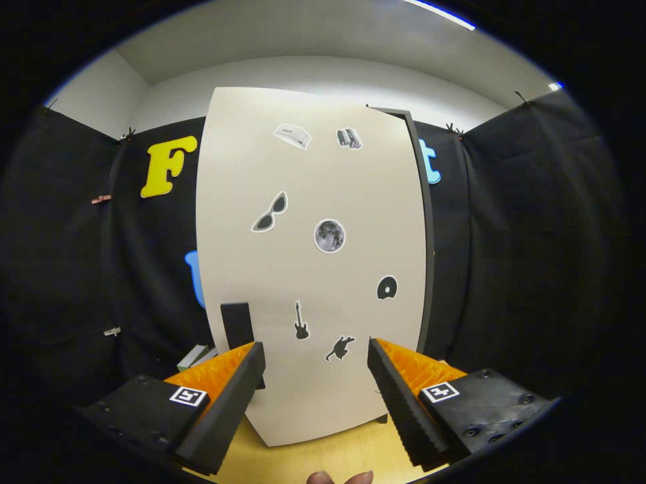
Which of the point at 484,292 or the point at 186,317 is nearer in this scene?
the point at 186,317

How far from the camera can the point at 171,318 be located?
661mm

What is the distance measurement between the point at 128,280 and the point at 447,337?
166.0cm

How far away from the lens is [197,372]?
8.4cm

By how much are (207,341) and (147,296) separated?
0.319 metres

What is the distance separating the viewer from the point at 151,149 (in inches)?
26.41

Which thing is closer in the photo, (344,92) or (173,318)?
(173,318)

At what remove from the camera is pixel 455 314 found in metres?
1.049

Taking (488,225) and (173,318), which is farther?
(488,225)

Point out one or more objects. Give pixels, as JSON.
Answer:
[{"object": "cabinet door", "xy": [310, 269]}, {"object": "counter", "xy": [316, 460]}]

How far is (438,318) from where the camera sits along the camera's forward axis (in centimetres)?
103.0

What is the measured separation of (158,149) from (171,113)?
0.381m

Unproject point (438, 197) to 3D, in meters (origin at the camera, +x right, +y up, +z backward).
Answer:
(0.611, 0.276, -1.037)

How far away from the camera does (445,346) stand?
3.435 feet

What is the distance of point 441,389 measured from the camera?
6.1 centimetres

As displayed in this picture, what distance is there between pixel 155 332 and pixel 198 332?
0.717ft

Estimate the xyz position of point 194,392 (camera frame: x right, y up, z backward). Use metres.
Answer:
(-0.054, -0.072, -0.059)

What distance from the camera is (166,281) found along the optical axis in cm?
67.1
